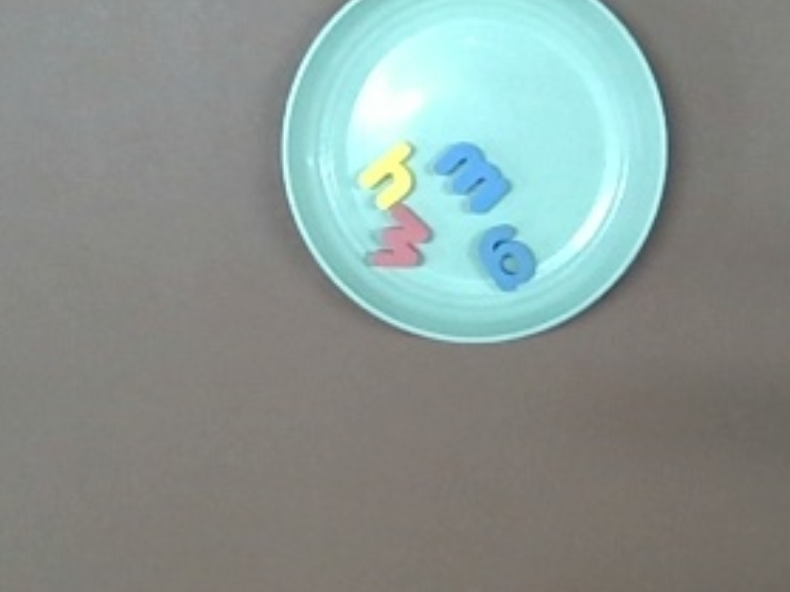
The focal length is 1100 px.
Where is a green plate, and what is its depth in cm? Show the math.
Location: (485, 63)
Edges: (284, 148), (666, 148)
Size in the image = 666 - 284 = 382 px
Physical size ~ 19.8 cm
Distance from the camera = focal length * physical size / size in the image = 1100 * 19.8 / 382 = 57.0 cm
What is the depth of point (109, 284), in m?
0.611
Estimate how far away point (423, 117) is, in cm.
58.8
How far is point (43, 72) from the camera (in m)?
0.597
